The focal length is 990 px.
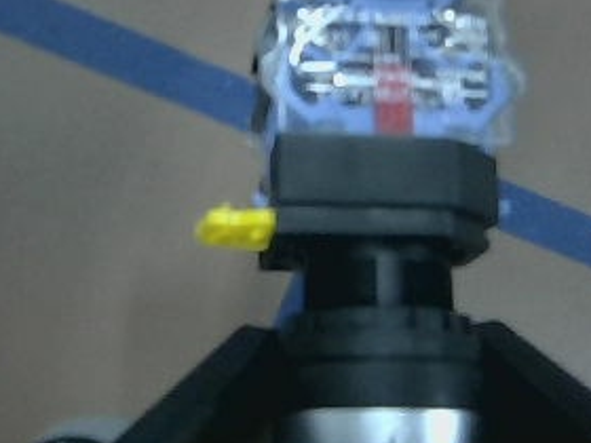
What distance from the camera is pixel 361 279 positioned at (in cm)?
13.1

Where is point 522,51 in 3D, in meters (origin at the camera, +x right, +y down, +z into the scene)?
(0.045, -0.034, 0.194)

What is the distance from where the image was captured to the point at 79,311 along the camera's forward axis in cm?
19.2

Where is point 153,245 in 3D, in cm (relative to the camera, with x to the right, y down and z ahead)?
(-2.7, 0.5, 19.0)

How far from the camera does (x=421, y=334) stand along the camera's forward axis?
0.128m

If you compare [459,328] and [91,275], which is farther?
[91,275]

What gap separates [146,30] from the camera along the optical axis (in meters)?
0.180

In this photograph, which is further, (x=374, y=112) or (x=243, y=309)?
(x=243, y=309)

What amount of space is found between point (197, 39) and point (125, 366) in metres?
0.065

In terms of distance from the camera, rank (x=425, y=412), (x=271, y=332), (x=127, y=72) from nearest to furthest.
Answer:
(x=425, y=412), (x=271, y=332), (x=127, y=72)

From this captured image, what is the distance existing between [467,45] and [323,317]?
4.2 cm

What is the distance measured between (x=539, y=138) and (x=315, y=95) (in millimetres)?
83

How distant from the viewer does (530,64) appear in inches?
7.67

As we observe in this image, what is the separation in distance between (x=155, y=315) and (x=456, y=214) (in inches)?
3.22

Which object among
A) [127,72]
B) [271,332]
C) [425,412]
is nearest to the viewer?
[425,412]

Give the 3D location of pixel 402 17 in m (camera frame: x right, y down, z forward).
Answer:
(0.015, -0.028, 0.133)

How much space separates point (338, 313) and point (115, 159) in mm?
72

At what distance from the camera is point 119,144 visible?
184mm

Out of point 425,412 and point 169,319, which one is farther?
point 169,319

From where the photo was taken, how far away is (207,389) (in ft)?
0.427

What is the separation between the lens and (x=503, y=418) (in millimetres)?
130

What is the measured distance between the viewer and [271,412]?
0.441 feet
